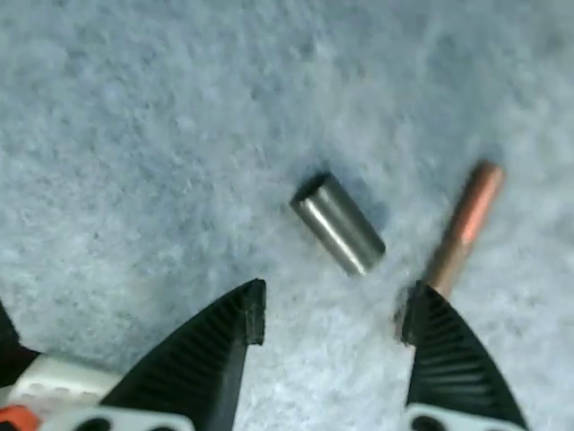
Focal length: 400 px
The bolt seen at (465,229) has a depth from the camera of 14 centimeters.
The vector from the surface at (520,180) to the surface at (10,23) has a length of 17 centimeters.
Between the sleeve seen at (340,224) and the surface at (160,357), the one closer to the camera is the surface at (160,357).
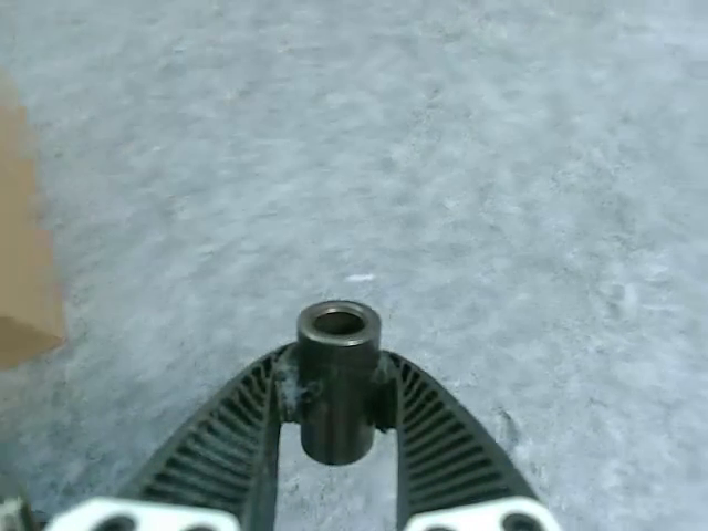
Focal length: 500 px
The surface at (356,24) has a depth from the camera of 27 centimeters.
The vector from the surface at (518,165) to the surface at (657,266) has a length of 7 centimeters.
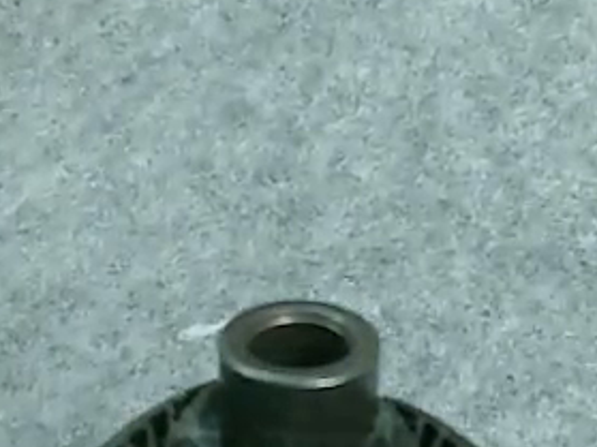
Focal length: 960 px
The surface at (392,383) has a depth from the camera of 21 centimeters.
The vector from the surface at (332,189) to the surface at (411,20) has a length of 5 centimeters.
